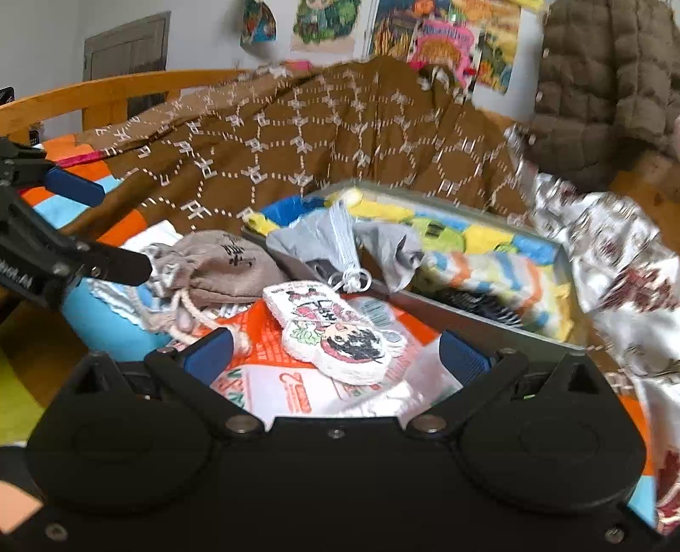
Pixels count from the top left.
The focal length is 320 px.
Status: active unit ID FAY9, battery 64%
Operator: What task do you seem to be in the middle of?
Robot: I seem to be sorting or packing small cloth items and packages on a bed.
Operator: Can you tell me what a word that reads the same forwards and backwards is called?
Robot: It is called a palindrome.
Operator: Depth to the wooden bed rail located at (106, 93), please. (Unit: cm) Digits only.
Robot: 44.6
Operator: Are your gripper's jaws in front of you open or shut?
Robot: My gripper's jaws are open.
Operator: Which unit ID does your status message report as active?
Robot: The active unit ID is FAY9.
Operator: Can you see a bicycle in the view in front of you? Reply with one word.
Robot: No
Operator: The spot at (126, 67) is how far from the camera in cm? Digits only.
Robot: 120.3
